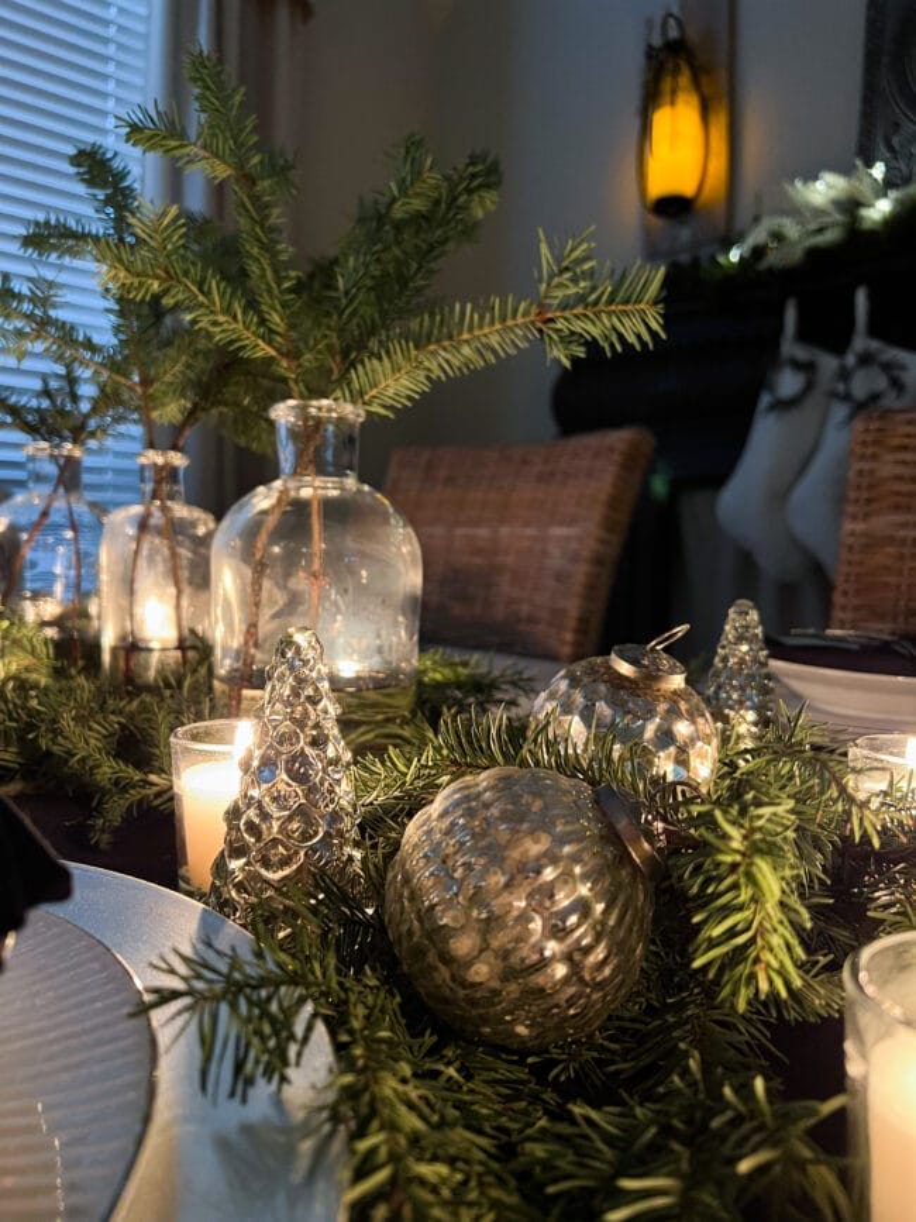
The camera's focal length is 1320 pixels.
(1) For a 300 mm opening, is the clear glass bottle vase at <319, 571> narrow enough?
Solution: Yes
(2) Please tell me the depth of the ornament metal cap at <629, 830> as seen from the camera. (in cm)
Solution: The depth of the ornament metal cap at <629, 830> is 42.4 cm.
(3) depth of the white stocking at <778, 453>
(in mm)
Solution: The z-distance from the camera to the white stocking at <778, 453> is 2021 mm.
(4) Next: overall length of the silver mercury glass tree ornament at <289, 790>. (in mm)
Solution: Lengthwise, the silver mercury glass tree ornament at <289, 790> comes in at around 113 mm.
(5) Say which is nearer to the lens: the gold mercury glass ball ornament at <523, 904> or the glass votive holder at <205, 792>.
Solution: Of the gold mercury glass ball ornament at <523, 904> and the glass votive holder at <205, 792>, the one in front from the camera's view is the gold mercury glass ball ornament.
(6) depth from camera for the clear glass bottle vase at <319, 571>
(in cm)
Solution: From where the picture was taken, the clear glass bottle vase at <319, 571> is about 71.4 cm away.
